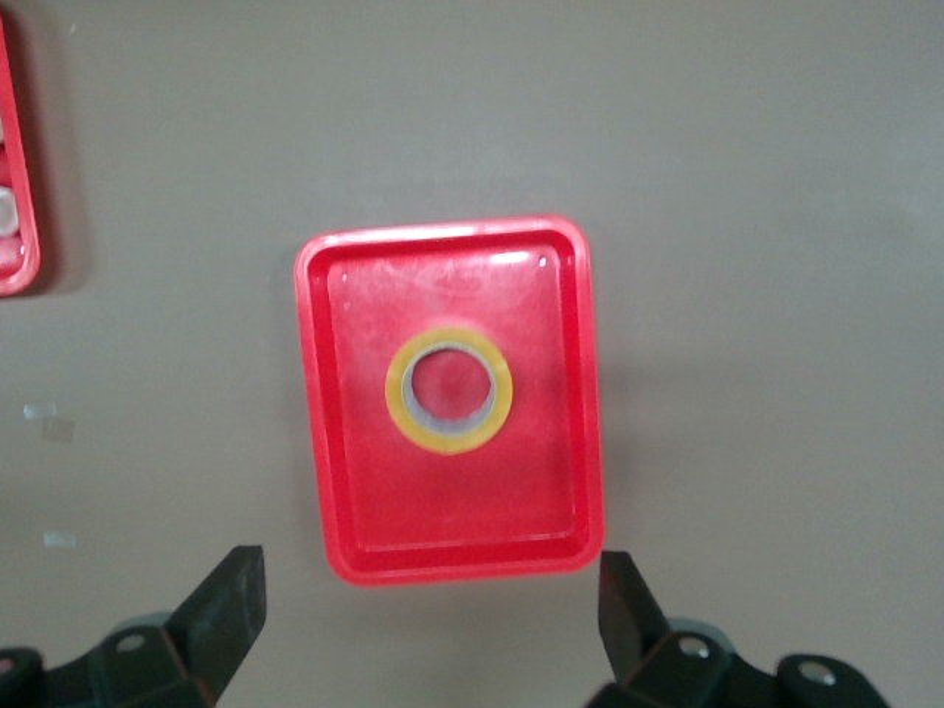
[request] Check this for me: is the tray at 356,503 narrower than 37cm? Return a boolean.
[reply] true
[request] On the screen, which way vertically is the tray at 356,503 from the tape? Up or down?
[reply] down
